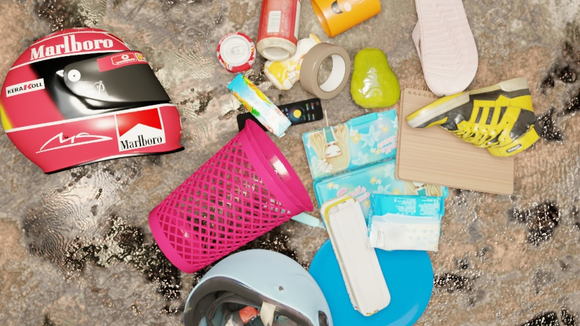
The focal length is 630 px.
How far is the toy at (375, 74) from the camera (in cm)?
109.9
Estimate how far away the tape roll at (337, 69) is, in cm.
107.8
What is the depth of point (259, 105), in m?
1.06
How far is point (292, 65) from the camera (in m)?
1.06
